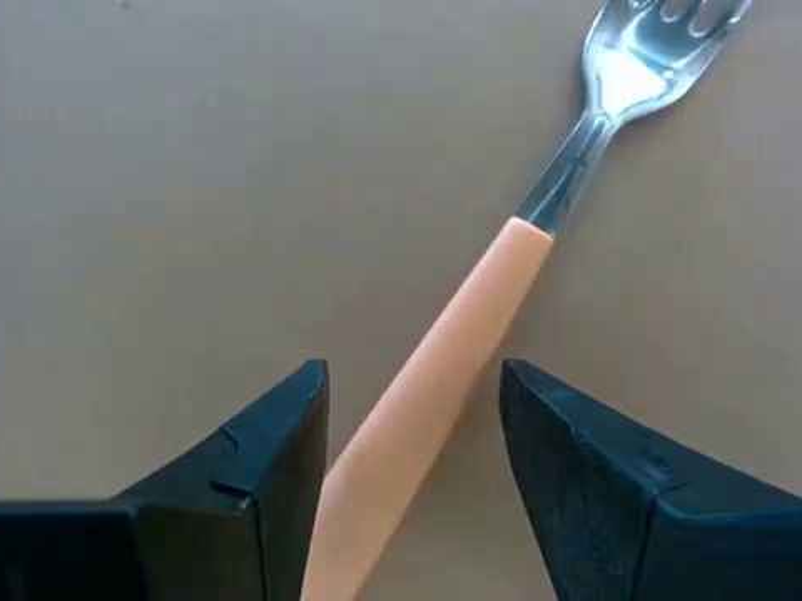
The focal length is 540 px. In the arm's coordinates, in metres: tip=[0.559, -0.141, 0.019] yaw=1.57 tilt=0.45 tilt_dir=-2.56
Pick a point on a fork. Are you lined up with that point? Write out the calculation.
Fork: pixel (433, 383)
Where the gripper would land: (438, 387)
Offset right in the picture: about -0.001 m
Offset up in the picture: about 0.001 m
Picture right, in the arm's axes = (cos(yaw), sin(yaw)) = (cos(1.57), sin(1.57)) = (0.001, 1.000)
Picture up, in the arm's axes = (-sin(yaw), cos(yaw)) = (-1.000, 0.001)
Move = offset right * picture right + offset up * picture up = -0.001 * (0.001, 1.000) + 0.001 * (-1.000, 0.001) = (-0.001, -0.001) m
New position = tip + move = (0.559, -0.141) + (-0.001, -0.001) = (0.558, -0.142) m
Distance to move = sqrt((-0.001)^2 + (-0.001)^2) = 0.001 m
Lined up (within 0.02 m)? 0.001 < 0.02, so yes
